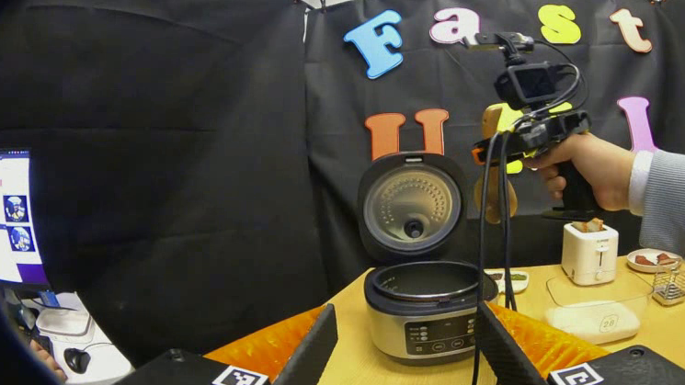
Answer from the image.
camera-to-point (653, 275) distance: 426mm.
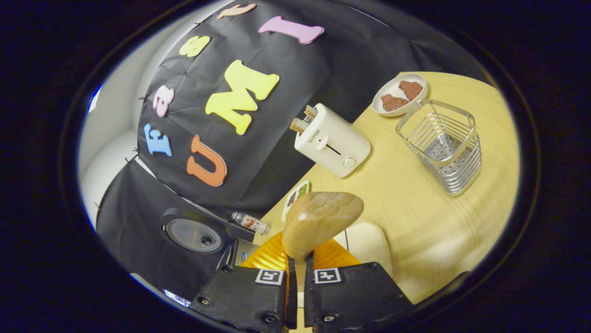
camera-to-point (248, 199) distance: 868mm.
